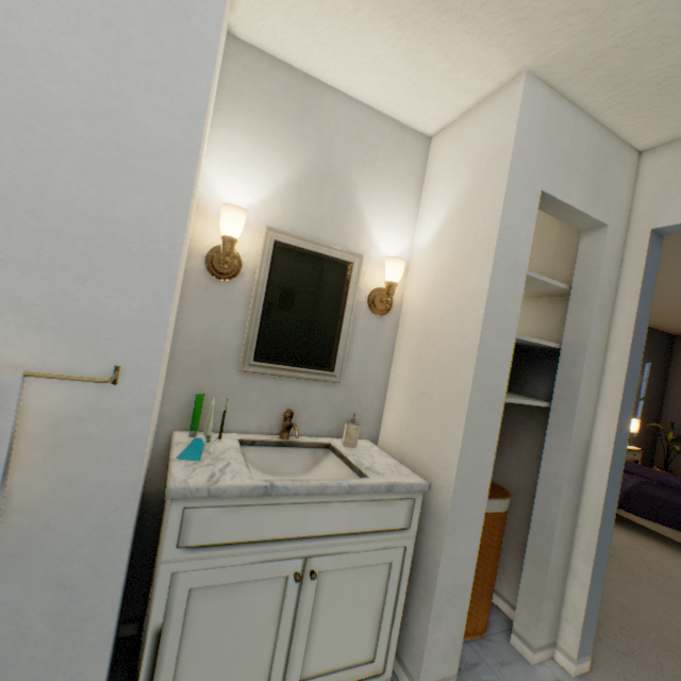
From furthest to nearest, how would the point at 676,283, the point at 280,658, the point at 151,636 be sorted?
the point at 676,283
the point at 280,658
the point at 151,636

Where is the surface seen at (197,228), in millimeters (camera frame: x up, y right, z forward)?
(461, -588, 1398)

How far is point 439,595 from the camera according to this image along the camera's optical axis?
1.33 m

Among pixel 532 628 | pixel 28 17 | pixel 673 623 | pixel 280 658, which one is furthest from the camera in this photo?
pixel 673 623

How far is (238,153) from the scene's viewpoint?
144cm

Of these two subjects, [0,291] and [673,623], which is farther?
[673,623]

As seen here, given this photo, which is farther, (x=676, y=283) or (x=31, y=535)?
(x=676, y=283)

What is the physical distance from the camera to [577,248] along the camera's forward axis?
1874 mm

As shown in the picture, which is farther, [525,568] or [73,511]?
[525,568]

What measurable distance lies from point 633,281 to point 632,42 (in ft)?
3.12

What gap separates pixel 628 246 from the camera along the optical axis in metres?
1.65

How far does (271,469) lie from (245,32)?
1.81 m

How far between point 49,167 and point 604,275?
6.90ft

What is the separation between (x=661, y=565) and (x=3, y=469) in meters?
4.19

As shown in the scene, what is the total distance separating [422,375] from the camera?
62.6 inches

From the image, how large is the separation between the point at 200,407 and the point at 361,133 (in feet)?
4.85

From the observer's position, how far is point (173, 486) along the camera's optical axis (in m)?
0.96

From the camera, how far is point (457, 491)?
1330mm

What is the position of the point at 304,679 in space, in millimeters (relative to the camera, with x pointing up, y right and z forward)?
(-1184, -125, 1189)

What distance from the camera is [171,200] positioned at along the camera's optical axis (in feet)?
2.83

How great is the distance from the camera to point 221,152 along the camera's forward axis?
4.65 ft

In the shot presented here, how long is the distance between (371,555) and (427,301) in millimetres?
1102

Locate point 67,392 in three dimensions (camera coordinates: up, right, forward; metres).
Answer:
(-0.12, -0.64, 0.80)
